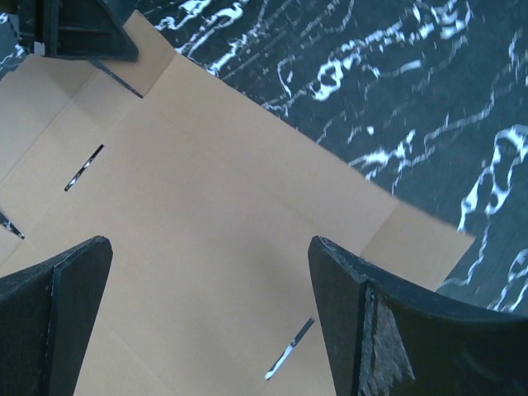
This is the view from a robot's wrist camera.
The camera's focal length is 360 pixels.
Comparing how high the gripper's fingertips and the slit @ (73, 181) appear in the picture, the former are lower.
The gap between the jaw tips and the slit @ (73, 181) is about 10.1 inches.
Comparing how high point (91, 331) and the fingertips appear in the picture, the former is lower.
